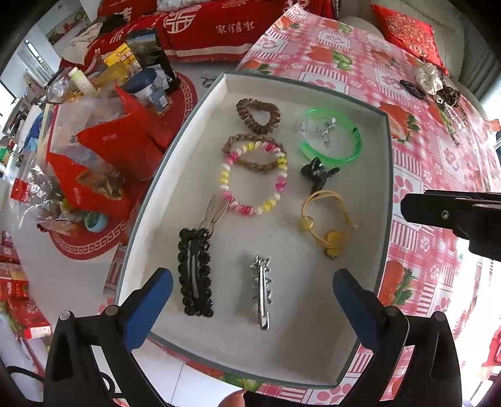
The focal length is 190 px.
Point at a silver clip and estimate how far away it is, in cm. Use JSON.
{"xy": [261, 280], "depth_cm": 15.5}
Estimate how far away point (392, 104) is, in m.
0.211
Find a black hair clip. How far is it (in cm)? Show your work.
Position in the image: (313, 171)
Opposite edges: (307, 164), (326, 181)
Size in the image = √((326 - 307)² + (181 - 164)²) = 25 px
Physical size ≈ 2.3 cm
Distance from the camera = focal length × physical size / size in the image = 190 × 2.3 / 25 = 17.5 cm
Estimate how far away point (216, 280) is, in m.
0.162
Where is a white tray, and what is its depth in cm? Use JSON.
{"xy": [308, 347], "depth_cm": 14.1}
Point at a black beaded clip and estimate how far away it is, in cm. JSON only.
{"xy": [193, 256], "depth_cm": 15.5}
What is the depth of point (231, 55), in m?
0.865
